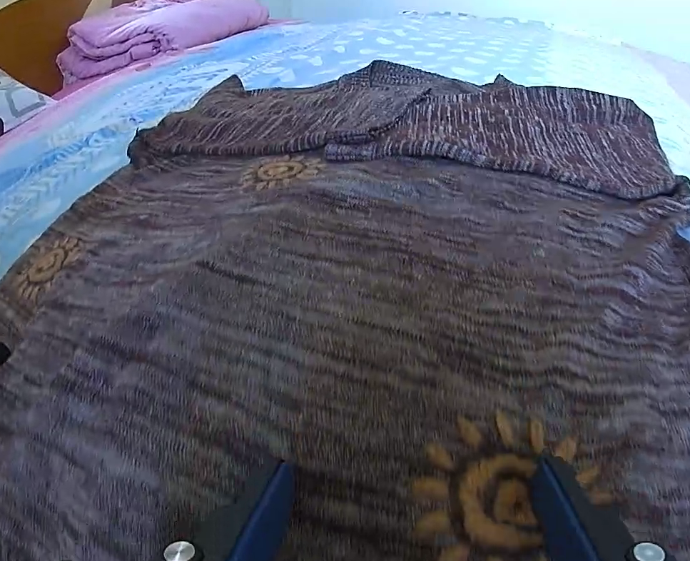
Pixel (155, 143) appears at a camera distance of 334 millimetres.
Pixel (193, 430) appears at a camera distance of 129 millimetres.
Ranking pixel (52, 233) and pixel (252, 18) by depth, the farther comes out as pixel (252, 18).
